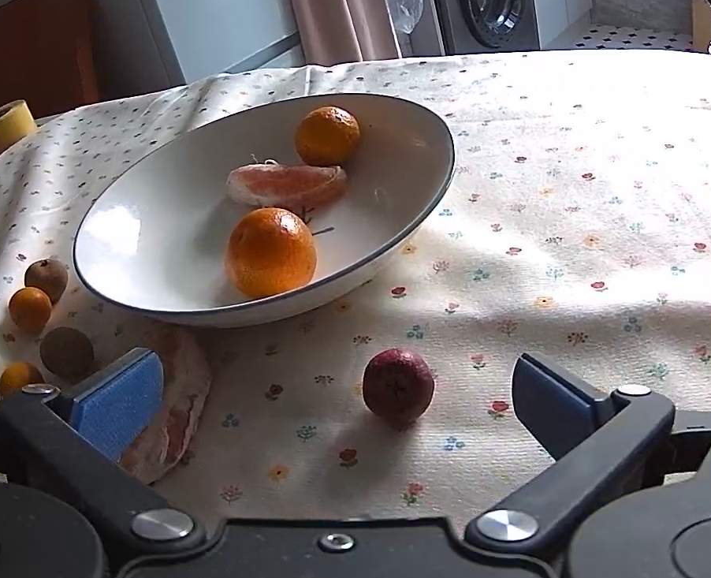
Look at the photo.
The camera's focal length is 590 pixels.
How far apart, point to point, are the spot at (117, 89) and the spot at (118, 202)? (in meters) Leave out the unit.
0.988
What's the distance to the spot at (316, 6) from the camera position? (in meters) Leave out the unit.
1.184
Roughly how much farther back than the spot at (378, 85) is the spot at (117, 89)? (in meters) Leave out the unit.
0.698
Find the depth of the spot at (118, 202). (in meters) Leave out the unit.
0.323
